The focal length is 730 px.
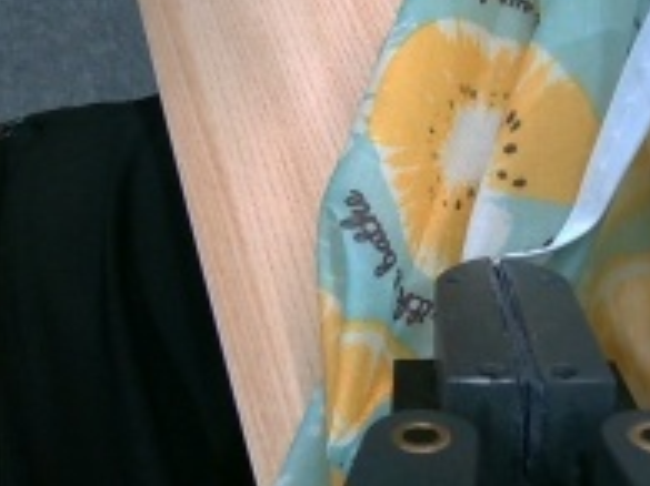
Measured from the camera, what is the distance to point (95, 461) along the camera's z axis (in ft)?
0.656

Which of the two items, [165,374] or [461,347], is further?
[165,374]

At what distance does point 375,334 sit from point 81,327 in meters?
0.126

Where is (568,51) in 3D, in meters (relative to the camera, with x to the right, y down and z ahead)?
(0.049, -0.039, 0.141)

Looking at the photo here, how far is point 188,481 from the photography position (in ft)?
0.649

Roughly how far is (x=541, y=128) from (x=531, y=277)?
0.041 meters

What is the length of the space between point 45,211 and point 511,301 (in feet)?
0.622

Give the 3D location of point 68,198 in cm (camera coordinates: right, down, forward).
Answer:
(-8.2, -1.4, 25.1)

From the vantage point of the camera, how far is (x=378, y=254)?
131mm

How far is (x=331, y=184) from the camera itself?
0.144 metres

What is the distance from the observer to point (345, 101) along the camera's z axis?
7.08 inches

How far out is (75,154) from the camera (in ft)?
0.879

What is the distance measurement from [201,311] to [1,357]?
0.180ft

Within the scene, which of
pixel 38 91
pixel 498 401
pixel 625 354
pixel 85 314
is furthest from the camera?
pixel 38 91

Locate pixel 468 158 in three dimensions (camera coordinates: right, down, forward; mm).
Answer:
(30, -18, 150)

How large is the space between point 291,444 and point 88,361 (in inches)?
4.31

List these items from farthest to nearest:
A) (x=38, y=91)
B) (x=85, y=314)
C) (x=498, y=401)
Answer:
(x=38, y=91)
(x=85, y=314)
(x=498, y=401)

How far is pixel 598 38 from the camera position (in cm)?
14.3

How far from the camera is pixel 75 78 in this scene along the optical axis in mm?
1022

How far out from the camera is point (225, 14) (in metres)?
0.200

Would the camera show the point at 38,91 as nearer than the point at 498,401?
No

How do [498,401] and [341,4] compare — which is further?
[341,4]

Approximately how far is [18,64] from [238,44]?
954 mm
